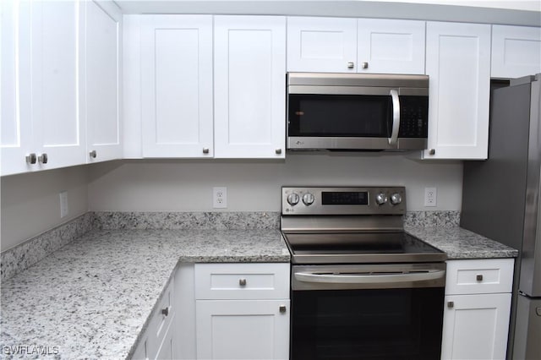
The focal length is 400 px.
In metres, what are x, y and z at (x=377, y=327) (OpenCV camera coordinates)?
(0.51, 0.70, 1.87)

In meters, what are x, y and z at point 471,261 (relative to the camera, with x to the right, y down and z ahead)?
(0.96, 0.39, 1.89)

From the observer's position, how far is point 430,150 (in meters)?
2.08

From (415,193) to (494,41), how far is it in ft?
3.02

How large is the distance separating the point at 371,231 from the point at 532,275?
2.61ft

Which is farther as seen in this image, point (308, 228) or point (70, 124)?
point (308, 228)

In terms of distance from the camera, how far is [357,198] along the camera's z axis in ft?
7.57

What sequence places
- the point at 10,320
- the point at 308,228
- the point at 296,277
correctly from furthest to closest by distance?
the point at 308,228 > the point at 296,277 > the point at 10,320

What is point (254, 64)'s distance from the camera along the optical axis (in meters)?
1.98

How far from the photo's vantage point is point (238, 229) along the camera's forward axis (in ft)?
7.61

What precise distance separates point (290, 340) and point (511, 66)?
1.81 m

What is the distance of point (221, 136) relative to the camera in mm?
1998

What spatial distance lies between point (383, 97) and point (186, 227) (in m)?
1.31

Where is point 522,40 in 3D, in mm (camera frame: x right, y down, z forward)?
(1332, -734, 2086)

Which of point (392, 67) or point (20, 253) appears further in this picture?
point (392, 67)

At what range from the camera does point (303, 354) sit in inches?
72.4

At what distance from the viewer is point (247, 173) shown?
233 cm

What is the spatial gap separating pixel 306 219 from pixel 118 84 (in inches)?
48.4

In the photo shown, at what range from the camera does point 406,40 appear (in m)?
2.02

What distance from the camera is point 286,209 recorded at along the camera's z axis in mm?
2271

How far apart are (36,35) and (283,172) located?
57.9 inches

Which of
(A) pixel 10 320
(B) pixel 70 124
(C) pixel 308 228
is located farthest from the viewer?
(C) pixel 308 228

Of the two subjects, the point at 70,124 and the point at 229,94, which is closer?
the point at 70,124
